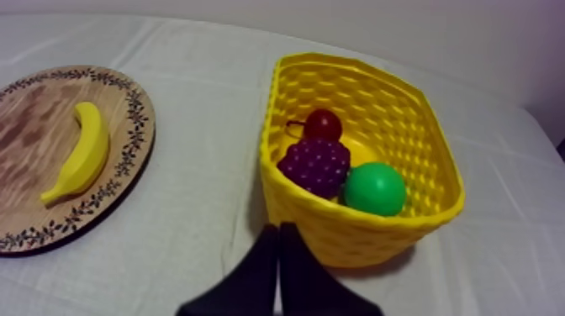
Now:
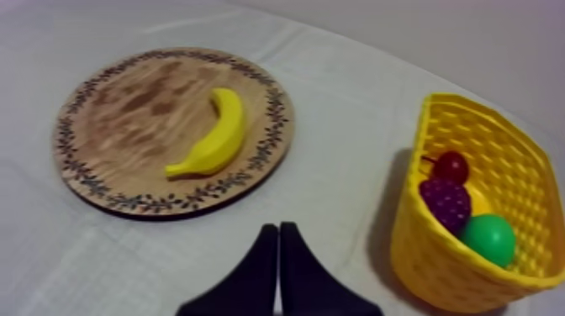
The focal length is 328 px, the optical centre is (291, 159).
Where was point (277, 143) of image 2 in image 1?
[140, 144]
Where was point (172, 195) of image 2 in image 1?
[52, 222]
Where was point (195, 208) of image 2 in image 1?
[74, 229]
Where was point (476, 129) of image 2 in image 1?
[340, 82]
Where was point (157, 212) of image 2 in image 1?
[42, 242]
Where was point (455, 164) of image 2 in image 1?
[324, 121]
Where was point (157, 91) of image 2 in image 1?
[26, 121]
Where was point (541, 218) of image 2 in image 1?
[426, 154]
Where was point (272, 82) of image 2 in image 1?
[131, 84]
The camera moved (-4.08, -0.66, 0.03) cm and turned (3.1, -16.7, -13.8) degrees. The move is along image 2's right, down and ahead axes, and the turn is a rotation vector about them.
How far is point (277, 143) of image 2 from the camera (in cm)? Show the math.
Match in image 1: (140, 144)
Lens distortion: too large to triangulate
Depth: about 35.7 cm
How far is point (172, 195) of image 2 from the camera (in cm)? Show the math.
Match in image 1: (52, 222)
Lens distortion: too large to triangulate
Depth: about 29.2 cm
